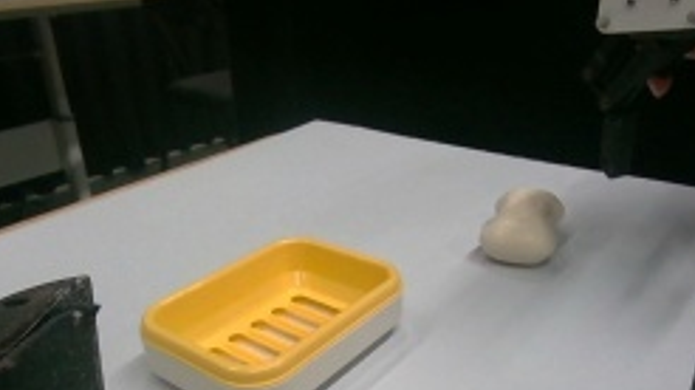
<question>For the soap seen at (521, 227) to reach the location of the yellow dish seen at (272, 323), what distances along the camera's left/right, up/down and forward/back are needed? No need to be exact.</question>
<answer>0.16 m left, then 0.06 m down, then 0.06 m back</answer>
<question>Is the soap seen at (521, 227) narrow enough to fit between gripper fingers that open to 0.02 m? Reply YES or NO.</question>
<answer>NO</answer>
